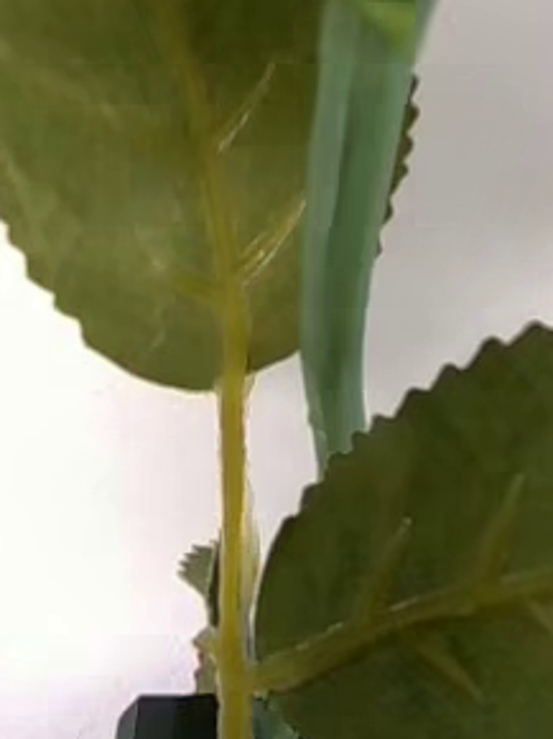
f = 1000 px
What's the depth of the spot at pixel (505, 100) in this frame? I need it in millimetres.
~142 millimetres
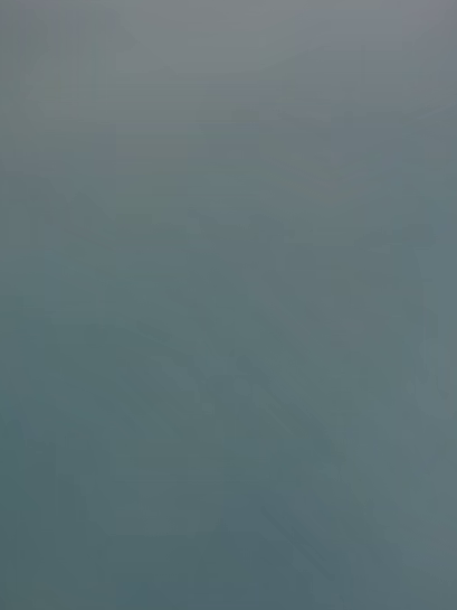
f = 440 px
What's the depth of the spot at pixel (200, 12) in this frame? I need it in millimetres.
~86 millimetres
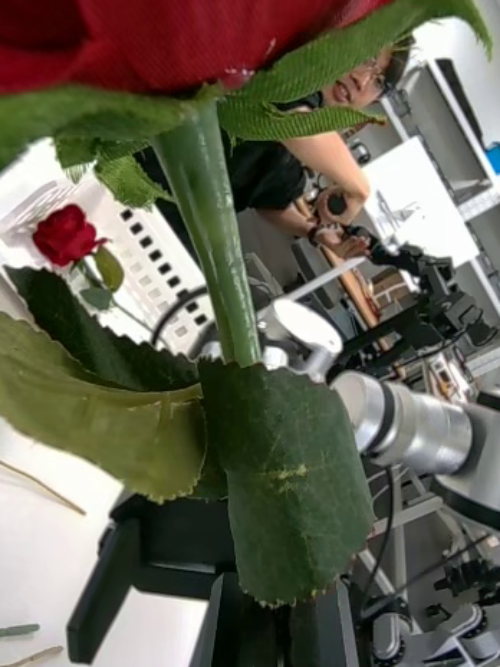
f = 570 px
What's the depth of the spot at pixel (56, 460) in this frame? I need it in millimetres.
~615 millimetres
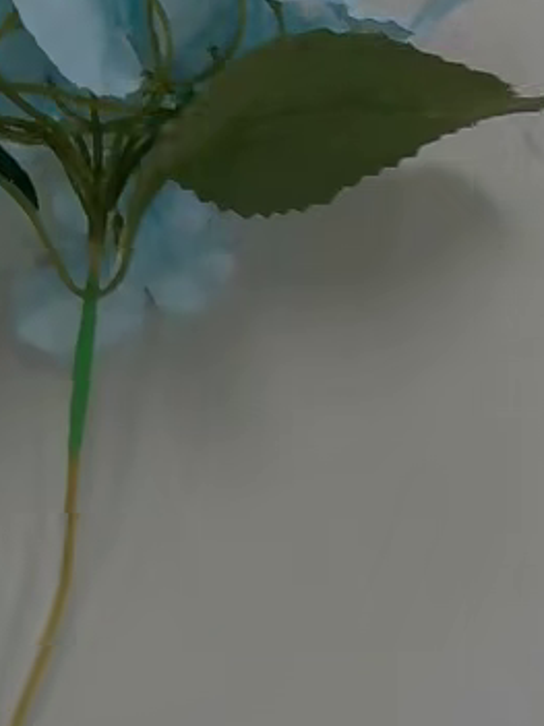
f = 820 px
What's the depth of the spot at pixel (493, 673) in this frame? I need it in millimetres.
~218 millimetres
